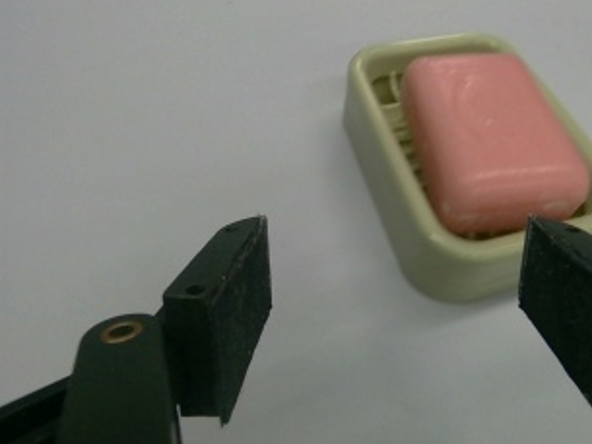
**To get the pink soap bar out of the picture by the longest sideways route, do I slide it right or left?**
Left.

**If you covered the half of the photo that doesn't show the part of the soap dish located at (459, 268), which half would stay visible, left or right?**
Right.

